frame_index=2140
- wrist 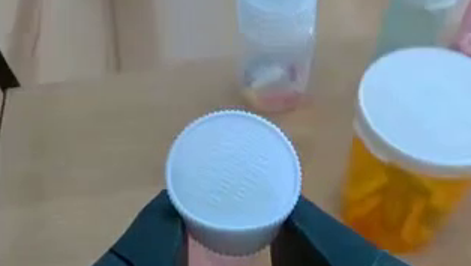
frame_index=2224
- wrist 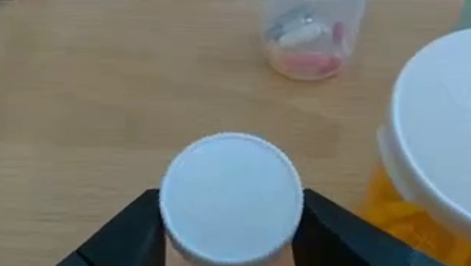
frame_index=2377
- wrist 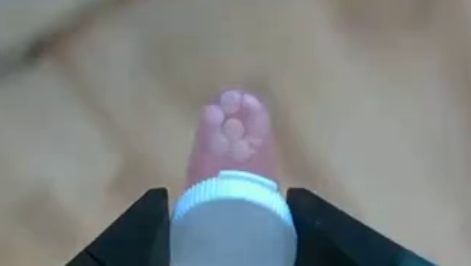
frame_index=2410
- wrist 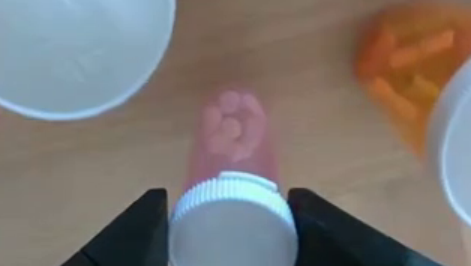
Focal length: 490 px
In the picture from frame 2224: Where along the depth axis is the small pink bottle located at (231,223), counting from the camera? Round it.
About 0.09 meters
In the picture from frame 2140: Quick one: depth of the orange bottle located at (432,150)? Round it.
About 0.13 meters
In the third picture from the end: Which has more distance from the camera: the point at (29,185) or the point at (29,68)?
The point at (29,68)
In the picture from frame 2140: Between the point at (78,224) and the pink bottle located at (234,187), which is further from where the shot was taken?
The point at (78,224)
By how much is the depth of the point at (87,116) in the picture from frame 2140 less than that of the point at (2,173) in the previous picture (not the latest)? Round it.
0.05 meters
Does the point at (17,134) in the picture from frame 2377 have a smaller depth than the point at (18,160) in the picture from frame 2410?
No
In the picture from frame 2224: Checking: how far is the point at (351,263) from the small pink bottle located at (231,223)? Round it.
About 0.02 meters
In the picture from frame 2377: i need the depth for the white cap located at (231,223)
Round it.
About 0.10 meters
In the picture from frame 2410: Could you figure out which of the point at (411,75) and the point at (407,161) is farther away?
The point at (407,161)
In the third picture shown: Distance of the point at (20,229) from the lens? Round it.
About 0.27 meters
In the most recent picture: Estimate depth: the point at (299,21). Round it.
About 0.15 meters
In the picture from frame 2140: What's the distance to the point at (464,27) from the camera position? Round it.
About 0.23 meters
